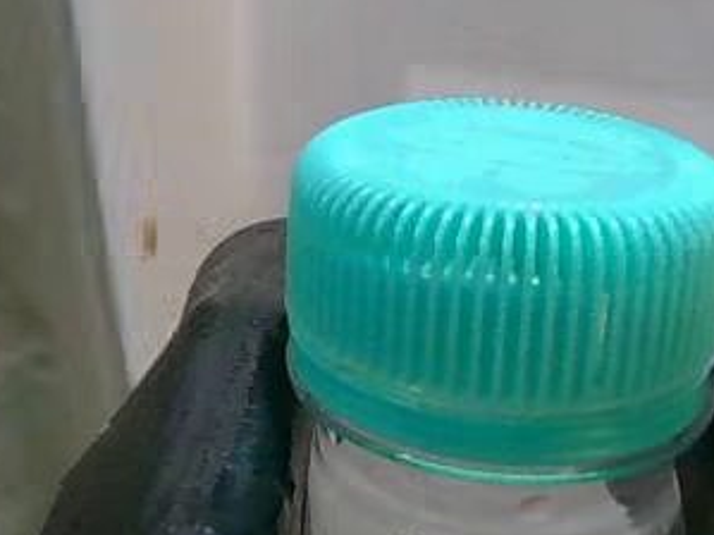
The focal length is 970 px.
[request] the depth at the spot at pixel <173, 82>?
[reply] around 32.9 centimeters
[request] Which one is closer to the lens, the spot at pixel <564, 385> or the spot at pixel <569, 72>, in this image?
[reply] the spot at pixel <564, 385>
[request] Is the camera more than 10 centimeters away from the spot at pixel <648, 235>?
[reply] nope
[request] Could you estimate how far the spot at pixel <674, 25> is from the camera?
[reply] around 31.2 centimeters
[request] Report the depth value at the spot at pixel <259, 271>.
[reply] around 8.2 centimeters
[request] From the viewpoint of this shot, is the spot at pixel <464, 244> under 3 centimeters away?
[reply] nope
